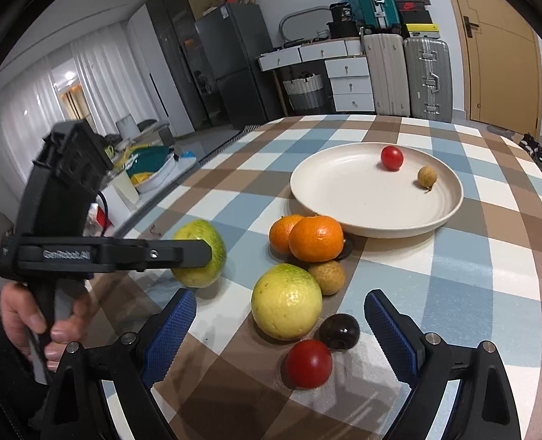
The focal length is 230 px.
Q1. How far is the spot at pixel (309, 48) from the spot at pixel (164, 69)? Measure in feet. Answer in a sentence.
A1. They're about 8 feet apart.

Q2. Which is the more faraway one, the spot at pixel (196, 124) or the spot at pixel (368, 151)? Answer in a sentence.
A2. I'd go with the spot at pixel (196, 124).

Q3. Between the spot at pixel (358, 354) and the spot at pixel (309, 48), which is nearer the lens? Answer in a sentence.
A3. The nearer one is the spot at pixel (358, 354).

